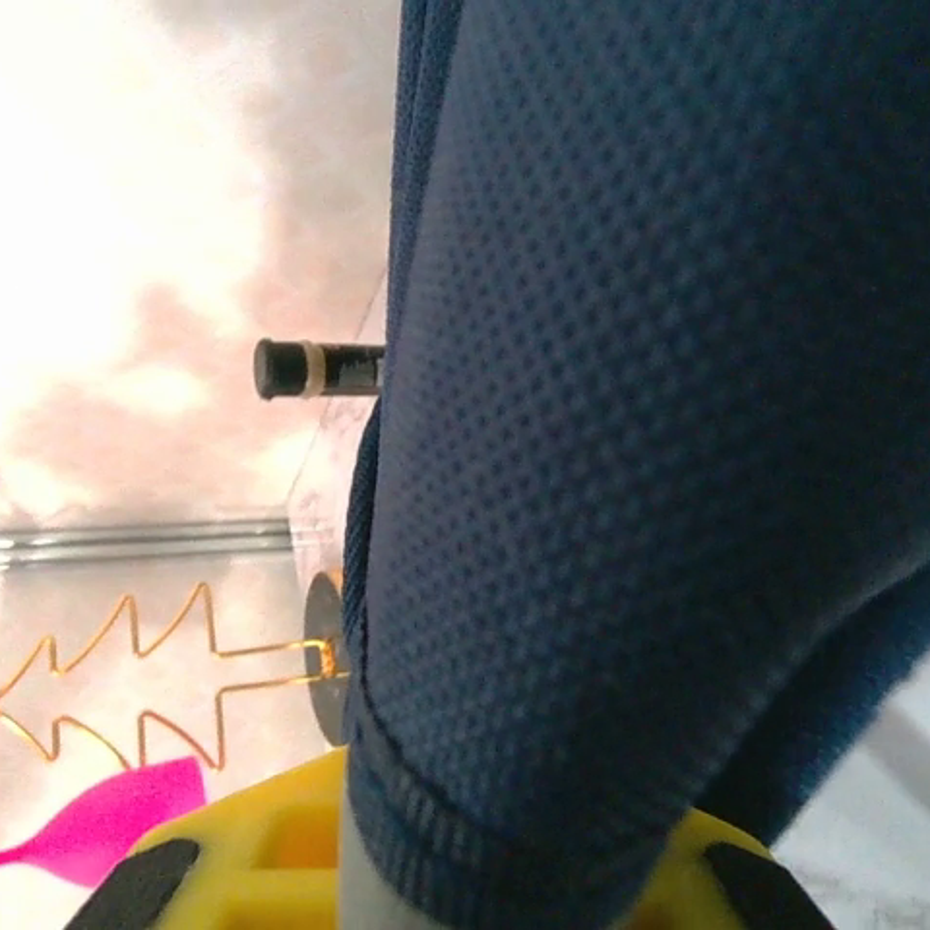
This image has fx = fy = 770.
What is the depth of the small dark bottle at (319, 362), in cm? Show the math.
Physical span ≈ 3.5 cm
Endpoints: (319, 343), (319, 396)
Apparent span = 396 - 343 = 53 px
Distance = focal length * physical span / apparent span = 770 * 3.5 / 53 = 50.8 cm
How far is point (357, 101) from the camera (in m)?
0.453
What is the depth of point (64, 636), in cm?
79.2
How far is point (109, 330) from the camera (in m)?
0.567
